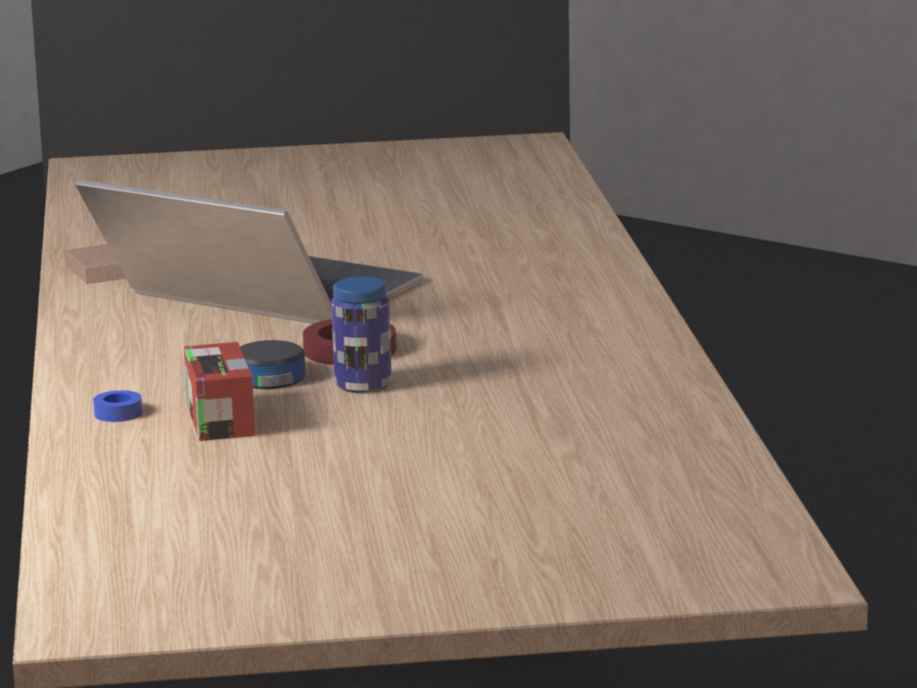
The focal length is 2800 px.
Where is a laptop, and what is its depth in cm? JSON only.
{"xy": [221, 254], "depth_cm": 345.2}
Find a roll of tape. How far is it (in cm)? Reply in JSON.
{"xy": [118, 406], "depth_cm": 314.9}
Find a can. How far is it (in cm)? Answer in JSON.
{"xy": [274, 363], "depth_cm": 323.8}
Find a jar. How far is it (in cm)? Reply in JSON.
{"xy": [361, 335], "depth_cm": 320.1}
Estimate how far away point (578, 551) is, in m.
2.770
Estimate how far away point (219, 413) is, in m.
3.085
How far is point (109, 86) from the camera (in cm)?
426.3
